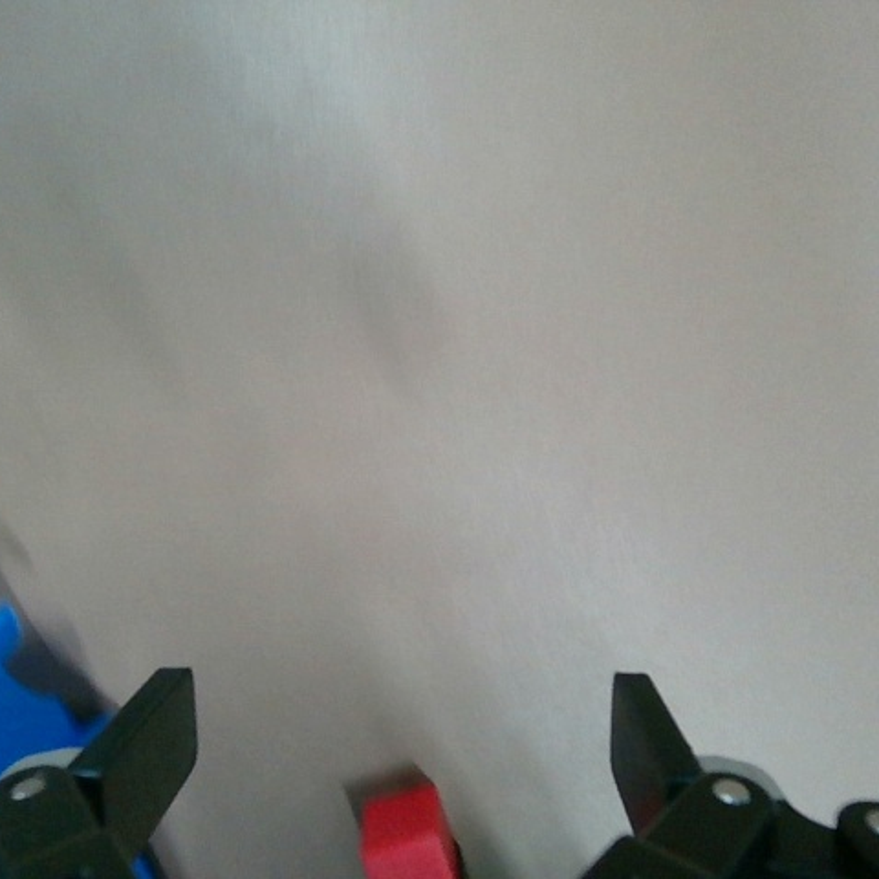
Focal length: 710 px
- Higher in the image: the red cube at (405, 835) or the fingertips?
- the fingertips
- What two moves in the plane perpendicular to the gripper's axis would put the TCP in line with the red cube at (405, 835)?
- left 8mm, down 120mm
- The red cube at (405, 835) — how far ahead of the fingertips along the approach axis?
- 134mm
